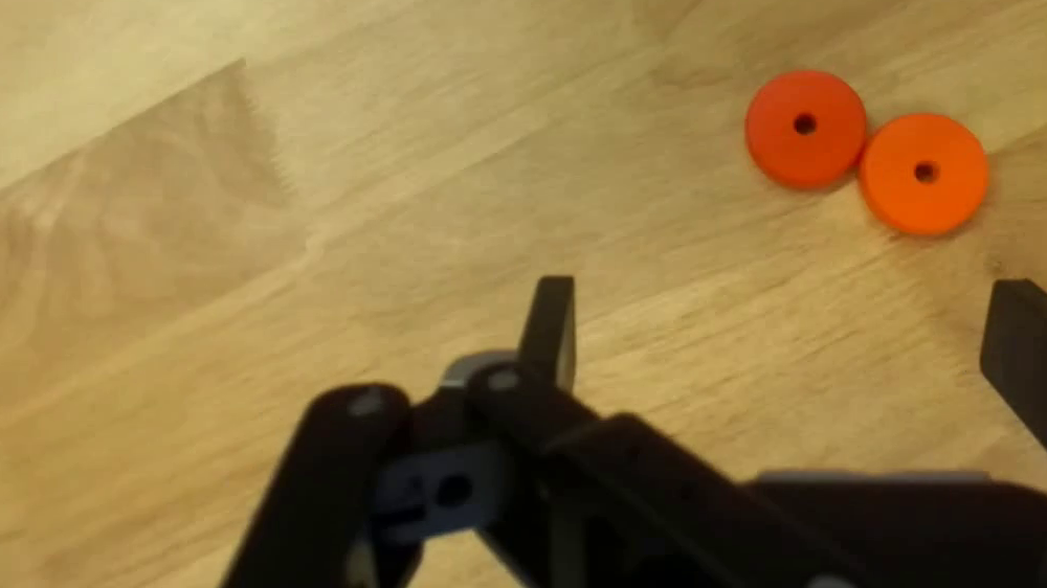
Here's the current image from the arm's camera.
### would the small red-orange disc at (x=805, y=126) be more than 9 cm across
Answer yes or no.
no

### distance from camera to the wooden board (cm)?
Approximately 26.7 cm.

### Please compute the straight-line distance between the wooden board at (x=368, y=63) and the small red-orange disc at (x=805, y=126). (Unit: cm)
~15.1 cm

